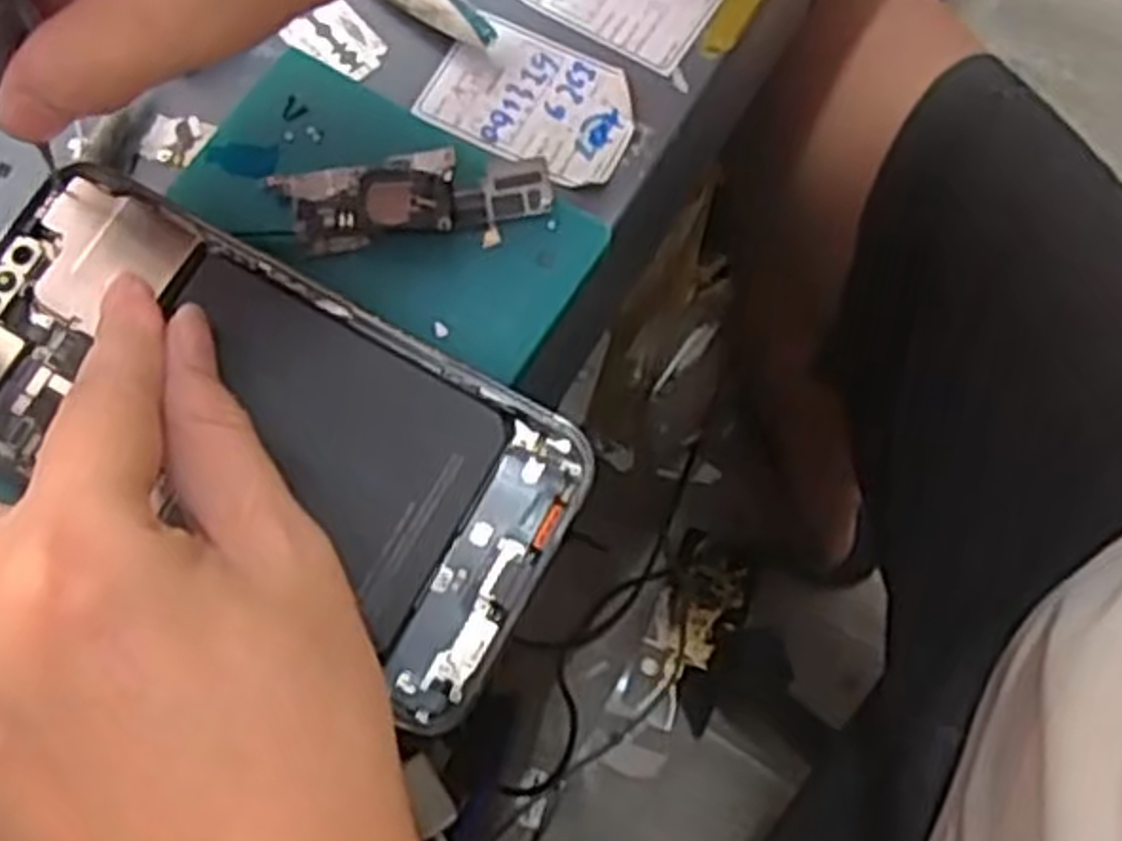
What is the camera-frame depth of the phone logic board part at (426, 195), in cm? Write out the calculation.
Opposite edges: (288, 214), (551, 180)
True size parallel to the image plane ≈ 6.9 cm
Size in the image = √((551 - 288)² + (214 - 180)²) = 265 px
Focal length ≈ 1150 px
Distance = focal length × true size / size in the image = 1150 × 6.9 / 265 = 29.9 cm
